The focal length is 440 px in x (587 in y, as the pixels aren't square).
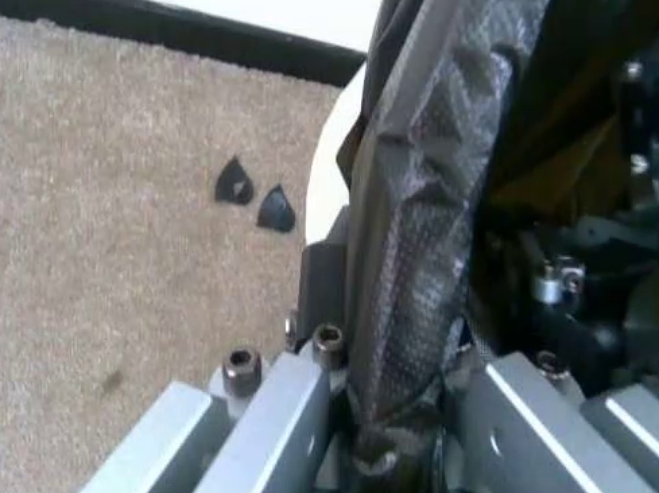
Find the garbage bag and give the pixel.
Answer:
(430,177)

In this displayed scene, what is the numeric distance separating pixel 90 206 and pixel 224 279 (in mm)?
150

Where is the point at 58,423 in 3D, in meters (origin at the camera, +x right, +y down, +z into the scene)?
(-0.244, 0.120, 0.391)

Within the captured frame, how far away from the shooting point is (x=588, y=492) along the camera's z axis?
2.45 inches

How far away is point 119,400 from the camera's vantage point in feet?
1.36

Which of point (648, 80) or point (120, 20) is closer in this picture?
point (648, 80)

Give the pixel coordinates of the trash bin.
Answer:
(326, 163)

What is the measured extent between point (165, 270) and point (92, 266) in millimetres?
70

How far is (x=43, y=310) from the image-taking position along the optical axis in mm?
414

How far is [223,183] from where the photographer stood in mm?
518

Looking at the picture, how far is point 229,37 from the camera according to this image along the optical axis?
0.54 metres

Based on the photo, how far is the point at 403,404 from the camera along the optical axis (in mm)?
85

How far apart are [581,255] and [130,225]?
17.31 inches

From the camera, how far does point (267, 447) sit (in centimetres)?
7.1

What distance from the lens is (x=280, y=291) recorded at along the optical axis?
0.50 meters

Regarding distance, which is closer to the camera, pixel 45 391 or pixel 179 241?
pixel 45 391

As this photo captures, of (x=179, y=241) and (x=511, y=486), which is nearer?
(x=511, y=486)

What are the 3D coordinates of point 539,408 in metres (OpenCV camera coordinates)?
(0.036, 0.021, 0.075)

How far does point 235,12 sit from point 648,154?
0.49 metres
